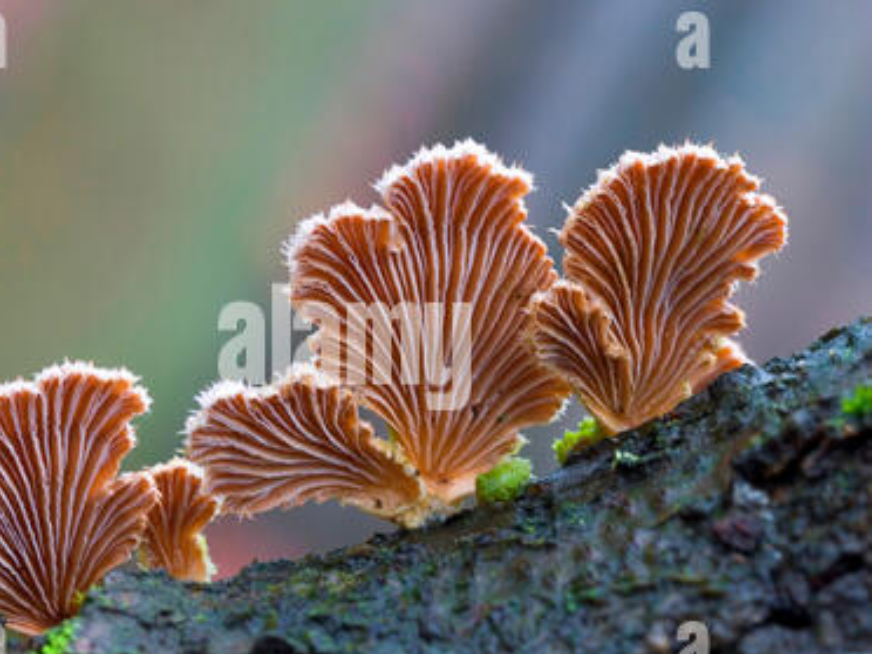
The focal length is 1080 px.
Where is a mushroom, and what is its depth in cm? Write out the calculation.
Location: (432, 310)
Opposite edges: (409, 165), (455, 507)
Apparent span = √((455 − 409)² + (507 − 165)²) = 345 px
Actual span ≈ 2.2 cm
Distance = focal length × actual span ÷ apparent span = 1080 × 2.2 ÷ 345 = 6.9 cm
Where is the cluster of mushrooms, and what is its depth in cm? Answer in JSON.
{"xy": [308, 416], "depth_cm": 6.7}
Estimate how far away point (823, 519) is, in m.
0.05
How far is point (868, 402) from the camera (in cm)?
5.5
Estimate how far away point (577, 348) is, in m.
0.07
